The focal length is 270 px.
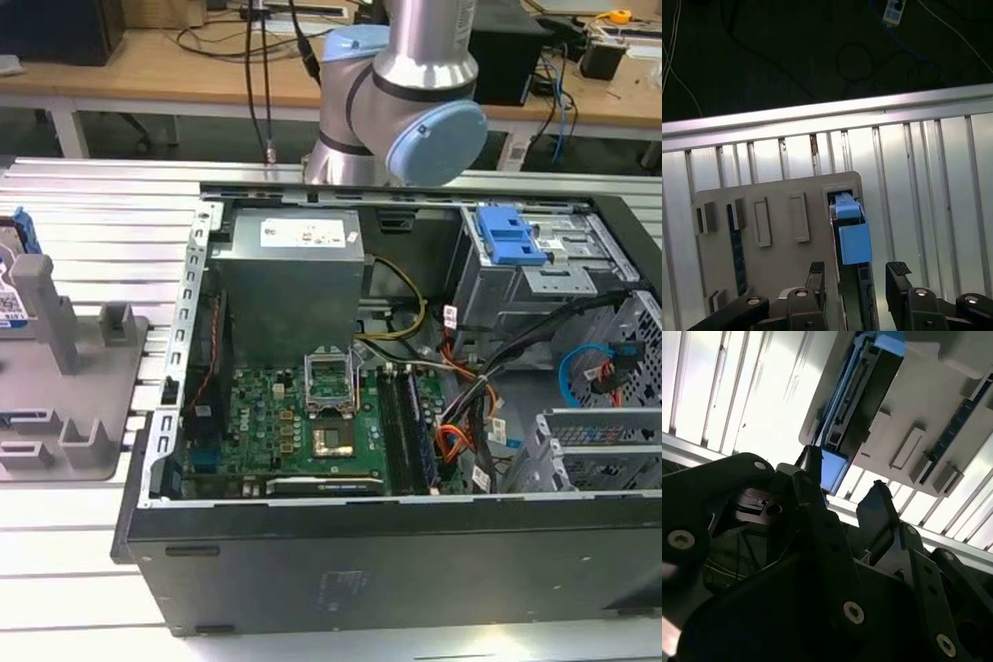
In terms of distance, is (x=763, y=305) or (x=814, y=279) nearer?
(x=763, y=305)

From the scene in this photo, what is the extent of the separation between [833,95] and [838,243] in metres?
1.064

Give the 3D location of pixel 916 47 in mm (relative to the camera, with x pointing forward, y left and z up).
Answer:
(1173, -389, 515)

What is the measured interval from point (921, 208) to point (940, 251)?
0.196 ft

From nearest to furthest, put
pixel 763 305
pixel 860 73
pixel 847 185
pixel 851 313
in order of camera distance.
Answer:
1. pixel 763 305
2. pixel 851 313
3. pixel 847 185
4. pixel 860 73

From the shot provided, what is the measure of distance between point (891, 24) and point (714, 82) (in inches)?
31.74

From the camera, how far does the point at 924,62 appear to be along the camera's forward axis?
3.852 ft

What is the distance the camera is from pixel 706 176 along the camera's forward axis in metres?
0.351

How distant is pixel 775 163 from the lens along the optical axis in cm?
34.8

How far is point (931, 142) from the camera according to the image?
343 mm

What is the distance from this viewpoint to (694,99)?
1.209 meters

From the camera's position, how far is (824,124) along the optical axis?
1.139 feet

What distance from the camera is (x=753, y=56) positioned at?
1.199 m

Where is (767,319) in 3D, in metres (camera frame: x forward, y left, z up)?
(0.100, 0.022, -0.057)

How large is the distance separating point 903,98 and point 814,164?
14.1 cm

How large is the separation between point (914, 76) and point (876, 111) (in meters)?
0.945

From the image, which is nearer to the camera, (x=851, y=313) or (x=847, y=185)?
(x=851, y=313)

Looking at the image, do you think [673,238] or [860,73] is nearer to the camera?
[673,238]

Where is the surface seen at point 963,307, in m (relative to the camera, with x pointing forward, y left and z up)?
(0.105, -0.054, -0.056)

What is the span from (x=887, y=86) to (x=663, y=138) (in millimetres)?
996

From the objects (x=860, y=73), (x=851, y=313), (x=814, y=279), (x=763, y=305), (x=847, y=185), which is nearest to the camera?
(x=763, y=305)

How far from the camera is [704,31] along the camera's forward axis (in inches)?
47.51

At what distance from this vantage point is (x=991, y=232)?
1.109 ft
